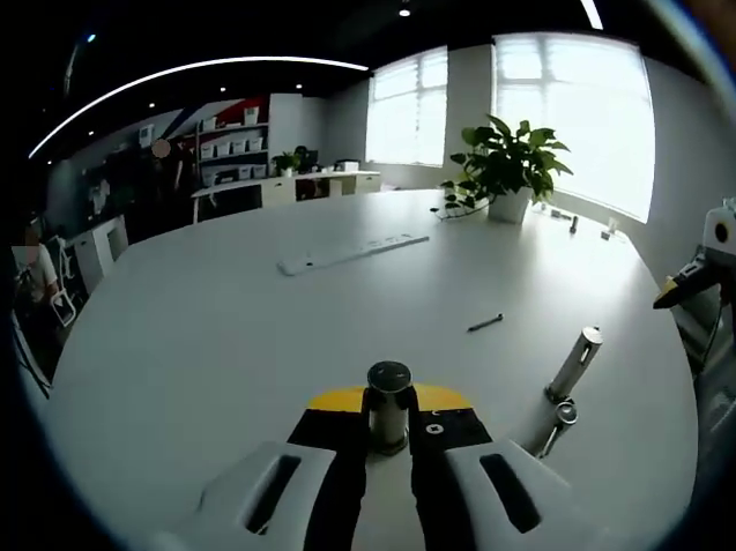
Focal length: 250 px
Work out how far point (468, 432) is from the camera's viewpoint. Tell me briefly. The camera sees point (468, 432) at a depth of 2.5 in.
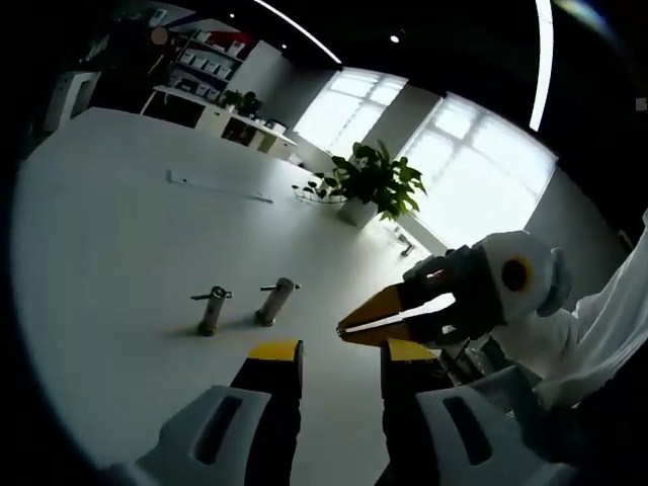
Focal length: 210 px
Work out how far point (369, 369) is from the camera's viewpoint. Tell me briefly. The camera sees point (369, 369) at a depth of 10.7 in.
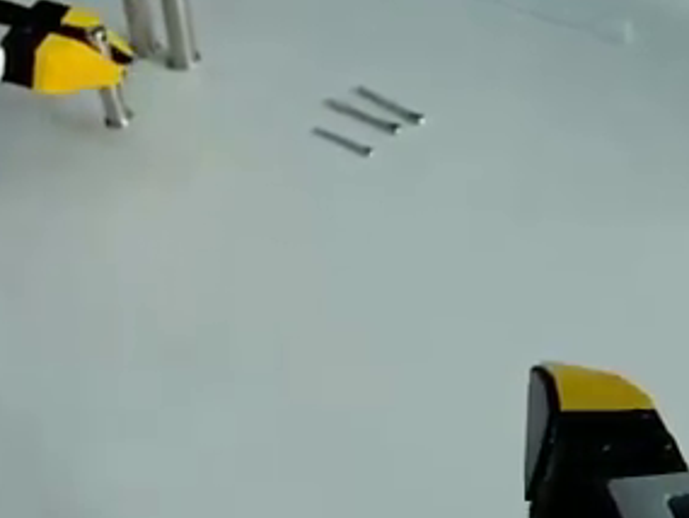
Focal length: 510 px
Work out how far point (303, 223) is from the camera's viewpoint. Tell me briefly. The camera sees point (303, 223) at a depth of 10.2 in.
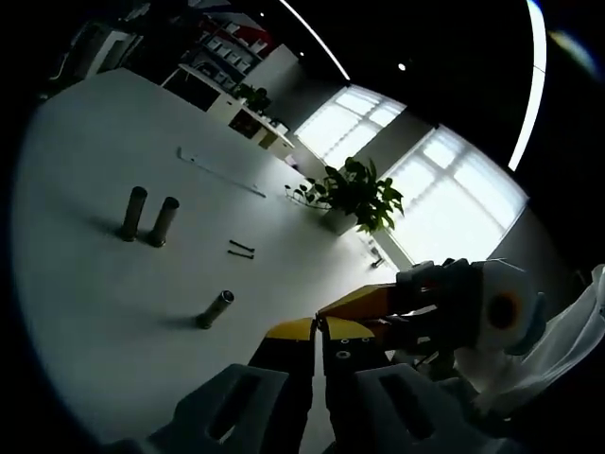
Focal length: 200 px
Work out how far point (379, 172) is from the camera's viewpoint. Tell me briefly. The camera sees point (379, 172) at a depth of 104.5 in.
